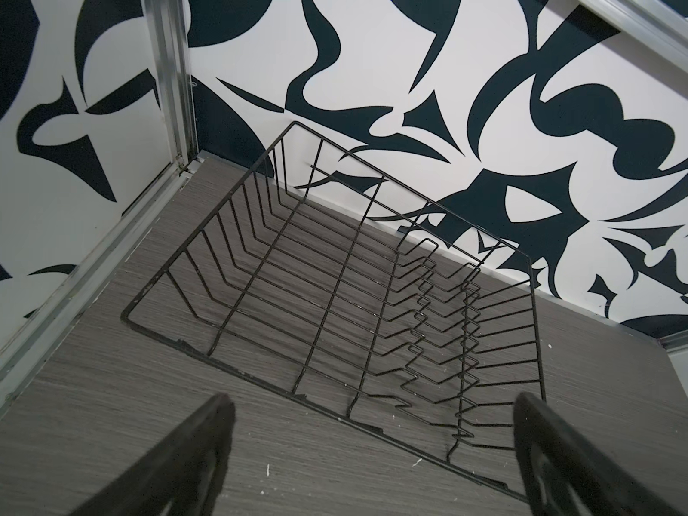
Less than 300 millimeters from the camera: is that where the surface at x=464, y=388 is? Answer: Nope
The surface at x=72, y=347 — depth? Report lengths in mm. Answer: 332 millimeters.
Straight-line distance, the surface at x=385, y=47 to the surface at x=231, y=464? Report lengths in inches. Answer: Approximately 19 inches.
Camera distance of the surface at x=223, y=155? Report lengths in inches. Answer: I'd say 21 inches.
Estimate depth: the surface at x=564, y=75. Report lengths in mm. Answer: Roughly 339 millimeters from the viewpoint.
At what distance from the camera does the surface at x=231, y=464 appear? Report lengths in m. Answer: Maybe 0.31 meters.
